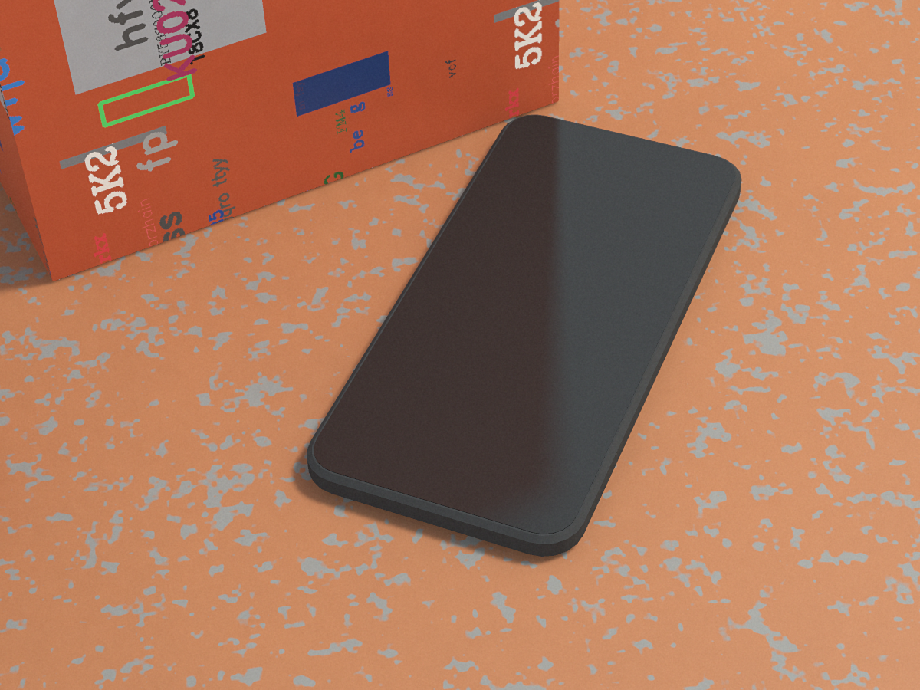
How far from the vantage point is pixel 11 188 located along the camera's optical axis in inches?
21.98

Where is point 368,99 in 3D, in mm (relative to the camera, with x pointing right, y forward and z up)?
(-28, 561, 74)

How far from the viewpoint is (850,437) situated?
498 mm

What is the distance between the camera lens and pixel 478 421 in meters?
0.49

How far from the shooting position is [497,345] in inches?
20.25

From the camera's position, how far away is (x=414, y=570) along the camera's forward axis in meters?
0.47

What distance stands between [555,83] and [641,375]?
129 millimetres

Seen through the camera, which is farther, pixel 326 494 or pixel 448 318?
pixel 448 318

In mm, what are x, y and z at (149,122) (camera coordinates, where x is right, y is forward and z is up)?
(-88, 528, 63)

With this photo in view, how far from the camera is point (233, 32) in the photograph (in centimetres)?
52.1

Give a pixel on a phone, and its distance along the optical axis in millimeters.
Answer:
(529,336), 516 millimeters

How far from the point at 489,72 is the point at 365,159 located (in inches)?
1.85

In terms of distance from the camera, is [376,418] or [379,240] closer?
[376,418]

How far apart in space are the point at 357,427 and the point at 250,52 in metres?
0.12

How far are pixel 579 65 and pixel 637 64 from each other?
0.062 ft

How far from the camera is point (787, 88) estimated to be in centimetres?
60.2

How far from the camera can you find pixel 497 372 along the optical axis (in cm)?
50.7

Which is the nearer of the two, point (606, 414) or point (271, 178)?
point (606, 414)
